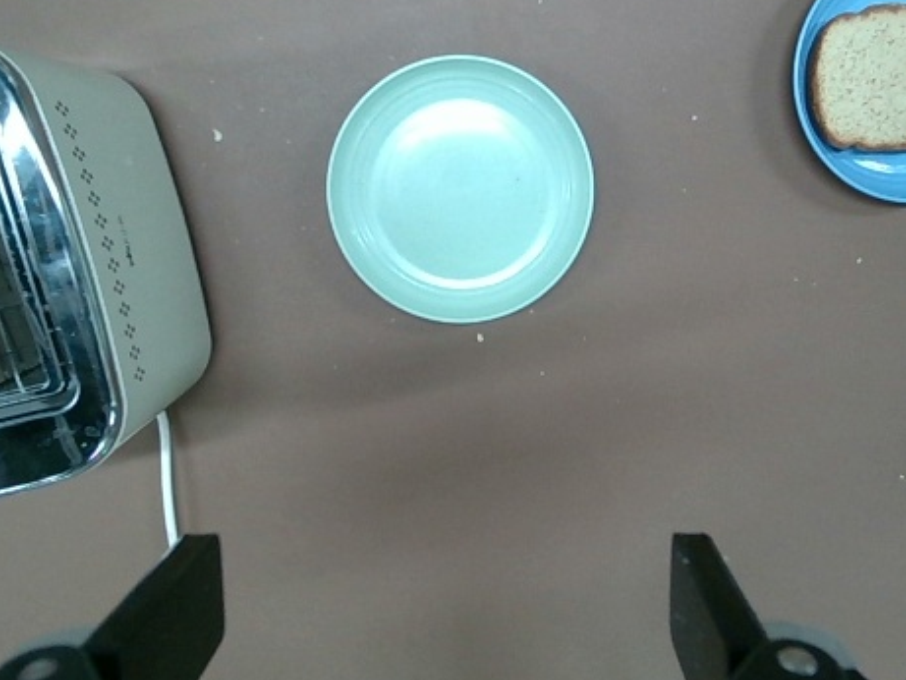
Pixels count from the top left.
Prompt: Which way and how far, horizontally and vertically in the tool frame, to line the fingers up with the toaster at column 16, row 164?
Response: 24.1 cm left / 9.3 cm up

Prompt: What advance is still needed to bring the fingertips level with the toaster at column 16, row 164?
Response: 23.9 cm

